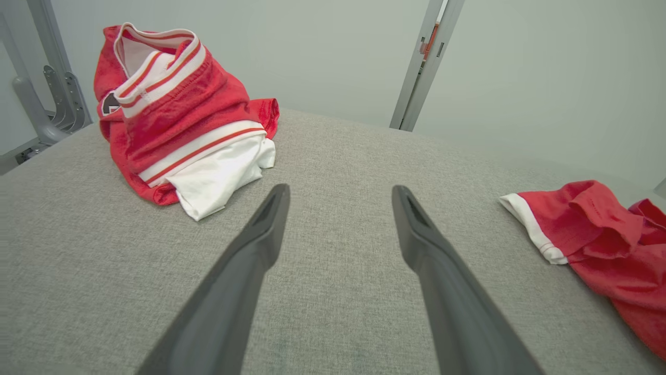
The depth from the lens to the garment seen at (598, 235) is 22 centimetres.
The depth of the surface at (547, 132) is 76 centimetres.
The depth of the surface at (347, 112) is 76 centimetres.
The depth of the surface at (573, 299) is 22 centimetres.
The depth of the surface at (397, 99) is 74 centimetres.
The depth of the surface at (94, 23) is 66 centimetres.
